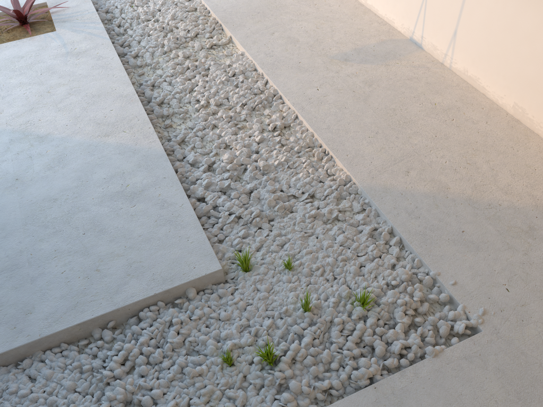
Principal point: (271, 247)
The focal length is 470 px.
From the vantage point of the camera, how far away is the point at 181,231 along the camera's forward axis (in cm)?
217

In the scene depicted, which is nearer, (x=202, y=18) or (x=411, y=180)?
(x=411, y=180)

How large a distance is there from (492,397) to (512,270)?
614 mm

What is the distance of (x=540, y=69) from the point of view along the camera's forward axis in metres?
2.43

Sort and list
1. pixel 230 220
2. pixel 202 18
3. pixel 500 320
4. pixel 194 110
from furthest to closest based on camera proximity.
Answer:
pixel 202 18 → pixel 194 110 → pixel 230 220 → pixel 500 320

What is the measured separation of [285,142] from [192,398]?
154cm

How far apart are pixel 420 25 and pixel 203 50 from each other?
1.51m

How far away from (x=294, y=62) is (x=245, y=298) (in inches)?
73.9

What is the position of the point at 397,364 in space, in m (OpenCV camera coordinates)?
(0.48, 0.45, 1.79)

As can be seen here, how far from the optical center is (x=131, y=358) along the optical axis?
1.84 meters

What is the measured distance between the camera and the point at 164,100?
301 centimetres

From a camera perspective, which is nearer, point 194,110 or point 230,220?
point 230,220

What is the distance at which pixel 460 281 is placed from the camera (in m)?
2.00

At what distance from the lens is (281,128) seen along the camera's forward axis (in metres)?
2.78

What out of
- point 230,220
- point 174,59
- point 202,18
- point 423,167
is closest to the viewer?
point 230,220

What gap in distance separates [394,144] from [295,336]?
4.24 ft

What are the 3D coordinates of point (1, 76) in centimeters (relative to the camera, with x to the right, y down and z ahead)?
(-179, -114, 310)

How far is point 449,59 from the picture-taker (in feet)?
9.86

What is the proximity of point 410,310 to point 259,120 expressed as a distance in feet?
4.97

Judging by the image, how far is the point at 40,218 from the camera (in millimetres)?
2261

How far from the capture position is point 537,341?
5.96 feet

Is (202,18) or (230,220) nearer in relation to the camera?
(230,220)

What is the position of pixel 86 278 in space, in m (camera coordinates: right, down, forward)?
(-0.80, 0.13, 2.02)
